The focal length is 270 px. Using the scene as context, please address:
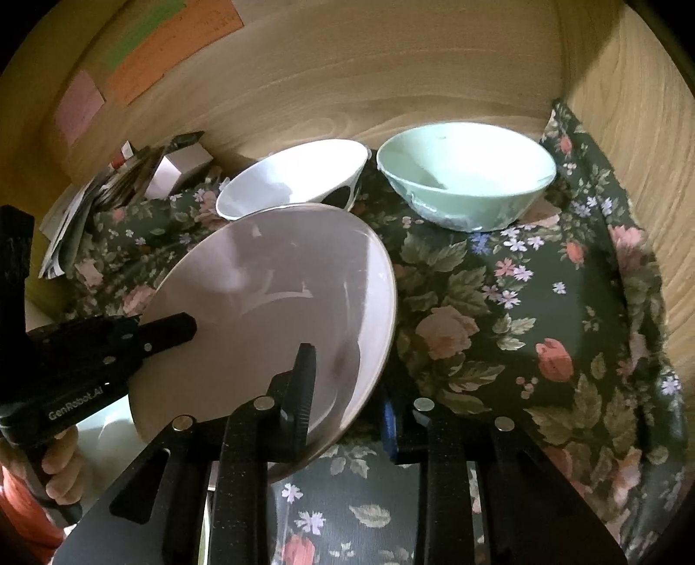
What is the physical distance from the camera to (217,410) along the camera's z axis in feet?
0.43

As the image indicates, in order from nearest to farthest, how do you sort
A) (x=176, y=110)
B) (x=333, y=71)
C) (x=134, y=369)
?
(x=134, y=369) → (x=333, y=71) → (x=176, y=110)

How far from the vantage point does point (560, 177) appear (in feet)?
0.62

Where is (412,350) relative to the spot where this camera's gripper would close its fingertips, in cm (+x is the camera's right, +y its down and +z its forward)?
(3.9, -0.2, 1.6)

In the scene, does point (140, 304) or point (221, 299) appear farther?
point (140, 304)

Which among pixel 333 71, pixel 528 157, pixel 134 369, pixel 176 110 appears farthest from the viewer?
pixel 176 110

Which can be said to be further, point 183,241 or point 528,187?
point 183,241

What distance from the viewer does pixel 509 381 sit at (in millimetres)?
116

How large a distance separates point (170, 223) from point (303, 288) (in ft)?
0.66

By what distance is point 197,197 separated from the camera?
0.819ft

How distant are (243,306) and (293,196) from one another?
5.94 inches

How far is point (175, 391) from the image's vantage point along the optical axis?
127 mm

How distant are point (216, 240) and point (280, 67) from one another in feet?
0.63

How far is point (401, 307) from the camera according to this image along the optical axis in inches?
6.44

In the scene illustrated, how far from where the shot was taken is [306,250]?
6.31 inches

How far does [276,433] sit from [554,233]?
0.22 metres

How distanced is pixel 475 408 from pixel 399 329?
0.06 meters

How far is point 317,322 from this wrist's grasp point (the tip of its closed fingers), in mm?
34

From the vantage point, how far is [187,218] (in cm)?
25.6

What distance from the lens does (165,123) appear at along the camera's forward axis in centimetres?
24.3

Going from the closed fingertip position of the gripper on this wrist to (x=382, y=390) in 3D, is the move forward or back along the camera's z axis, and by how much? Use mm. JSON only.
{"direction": "back", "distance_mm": 44}

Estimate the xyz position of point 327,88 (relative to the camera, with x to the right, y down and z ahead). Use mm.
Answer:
(-15, -202, 217)

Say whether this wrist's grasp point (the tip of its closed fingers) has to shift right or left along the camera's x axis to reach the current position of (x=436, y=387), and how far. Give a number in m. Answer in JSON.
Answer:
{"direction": "right", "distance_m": 0.048}

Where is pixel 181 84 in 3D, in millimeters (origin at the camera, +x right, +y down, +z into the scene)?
(-184, -235, 200)

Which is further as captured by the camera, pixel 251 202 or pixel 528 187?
pixel 251 202

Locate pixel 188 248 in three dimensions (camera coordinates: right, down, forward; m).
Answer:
(-0.177, -0.047, 0.274)

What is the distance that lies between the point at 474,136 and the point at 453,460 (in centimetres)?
26.0
